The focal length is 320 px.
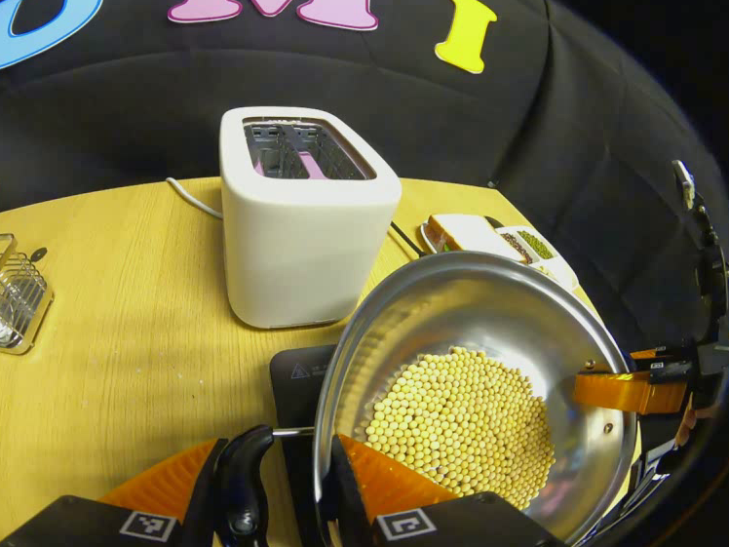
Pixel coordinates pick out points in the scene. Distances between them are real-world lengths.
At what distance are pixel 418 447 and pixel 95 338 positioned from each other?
1.008 ft

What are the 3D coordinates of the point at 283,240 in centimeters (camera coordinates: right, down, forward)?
(-5.2, -2.5, 19.6)

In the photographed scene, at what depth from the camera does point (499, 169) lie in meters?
0.849

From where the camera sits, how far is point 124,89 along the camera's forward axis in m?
0.319

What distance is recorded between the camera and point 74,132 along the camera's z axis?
0.314m

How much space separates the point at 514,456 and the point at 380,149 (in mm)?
658

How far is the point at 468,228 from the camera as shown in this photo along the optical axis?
418 millimetres

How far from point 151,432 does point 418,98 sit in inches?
29.89

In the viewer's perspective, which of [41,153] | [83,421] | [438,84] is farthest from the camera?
[438,84]

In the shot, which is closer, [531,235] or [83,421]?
[83,421]

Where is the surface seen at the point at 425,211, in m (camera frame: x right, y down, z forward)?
(0.104, -0.115, 0.501)

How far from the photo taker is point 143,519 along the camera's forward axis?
0.042 m

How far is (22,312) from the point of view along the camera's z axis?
0.163 meters

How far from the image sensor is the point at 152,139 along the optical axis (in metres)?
0.419

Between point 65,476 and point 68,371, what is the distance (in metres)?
0.119

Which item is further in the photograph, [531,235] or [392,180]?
[531,235]

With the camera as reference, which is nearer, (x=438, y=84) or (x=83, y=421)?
(x=83, y=421)

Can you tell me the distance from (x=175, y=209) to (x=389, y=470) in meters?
0.438

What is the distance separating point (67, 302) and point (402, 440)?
0.365 meters

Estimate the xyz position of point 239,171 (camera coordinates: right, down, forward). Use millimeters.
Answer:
(-76, -77, 179)

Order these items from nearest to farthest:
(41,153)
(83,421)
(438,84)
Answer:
(83,421) < (41,153) < (438,84)

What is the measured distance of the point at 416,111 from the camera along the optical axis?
0.600 metres

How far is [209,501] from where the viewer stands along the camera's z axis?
67 millimetres
